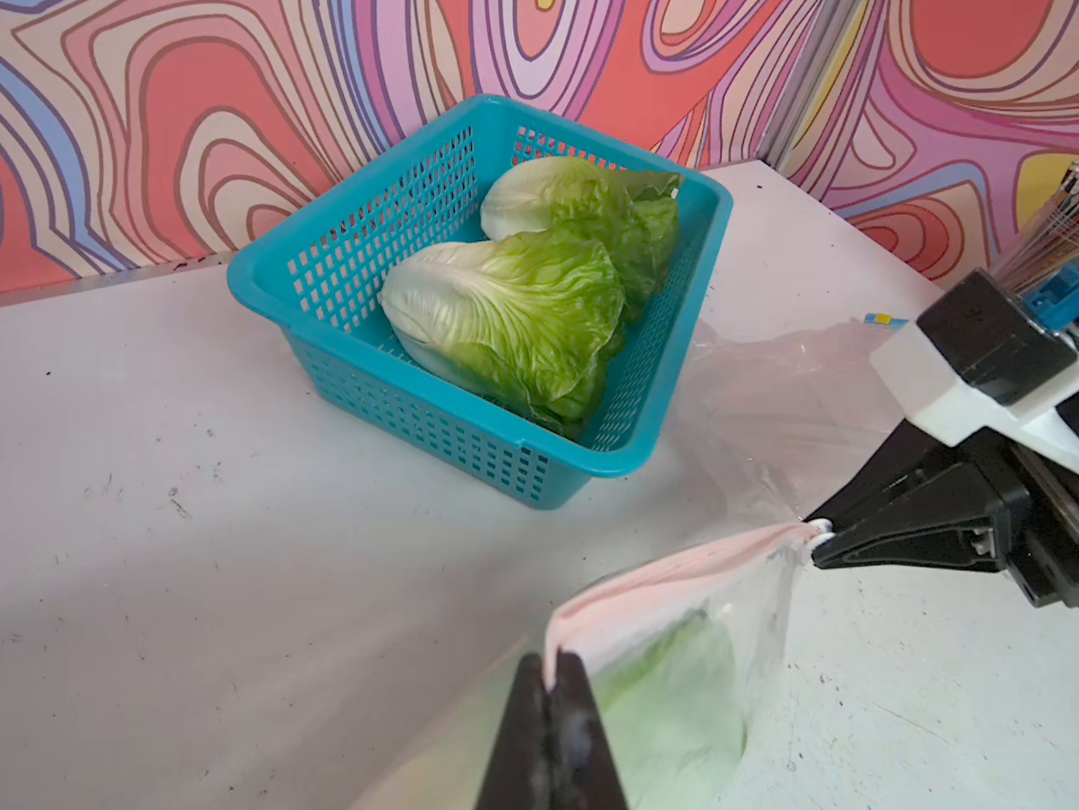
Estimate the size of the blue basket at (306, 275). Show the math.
Physical size ≈ 26.1 cm
Edge pixels: (311, 203), (679, 369)
Size in the image = √((679 - 311)² + (369 - 203)²) = 404 px
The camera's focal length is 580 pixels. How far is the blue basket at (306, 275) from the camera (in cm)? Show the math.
Distance from the camera = focal length · physical size / size in the image = 580 · 26.1 / 404 = 37.5 cm
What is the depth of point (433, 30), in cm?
51.4
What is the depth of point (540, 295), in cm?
38.6
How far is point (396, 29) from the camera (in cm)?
49.4
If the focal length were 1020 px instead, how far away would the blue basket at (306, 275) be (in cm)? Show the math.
Distance from the camera = focal length · physical size / size in the image = 1020 · 26.1 / 404 = 65.9 cm
